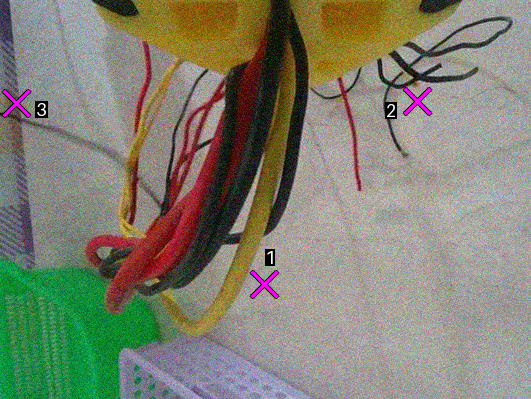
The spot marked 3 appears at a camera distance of seventy-two centimetres.
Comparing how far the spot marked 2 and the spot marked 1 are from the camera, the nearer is the spot marked 2.
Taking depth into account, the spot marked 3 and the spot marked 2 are sixty-nine centimetres apart.
